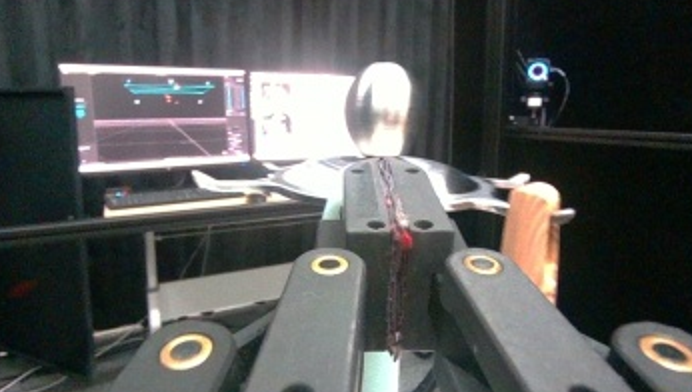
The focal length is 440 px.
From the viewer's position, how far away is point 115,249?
1.83m

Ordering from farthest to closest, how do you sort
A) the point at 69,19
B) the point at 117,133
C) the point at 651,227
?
the point at 69,19 → the point at 117,133 → the point at 651,227

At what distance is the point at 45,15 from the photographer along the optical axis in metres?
1.55

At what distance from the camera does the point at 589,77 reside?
48.76 inches

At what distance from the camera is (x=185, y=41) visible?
178.7 cm

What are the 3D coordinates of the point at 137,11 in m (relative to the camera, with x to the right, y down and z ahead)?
(-0.836, -0.739, 1.690)

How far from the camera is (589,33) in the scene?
122.0 centimetres

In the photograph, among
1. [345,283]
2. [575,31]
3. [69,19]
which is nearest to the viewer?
[345,283]

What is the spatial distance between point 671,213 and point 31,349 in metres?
2.12

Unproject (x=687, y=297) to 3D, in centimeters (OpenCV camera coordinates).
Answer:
(83.7, 24.8, 107.8)

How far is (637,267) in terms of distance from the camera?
1.17 m

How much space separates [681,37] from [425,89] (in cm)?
142.1

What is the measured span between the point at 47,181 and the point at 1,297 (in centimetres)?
59.9

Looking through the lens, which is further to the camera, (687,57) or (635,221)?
(635,221)

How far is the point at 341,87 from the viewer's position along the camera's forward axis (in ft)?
5.67

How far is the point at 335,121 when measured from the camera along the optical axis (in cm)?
174.9

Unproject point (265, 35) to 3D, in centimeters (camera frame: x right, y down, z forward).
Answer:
(-36.7, -72.9, 193.3)

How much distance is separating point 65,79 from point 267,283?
100.0cm

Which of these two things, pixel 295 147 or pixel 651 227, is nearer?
pixel 651 227

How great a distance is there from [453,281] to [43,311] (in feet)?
6.15

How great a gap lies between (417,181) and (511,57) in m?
1.48

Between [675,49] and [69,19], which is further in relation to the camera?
[69,19]

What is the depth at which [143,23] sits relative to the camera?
170.7 cm
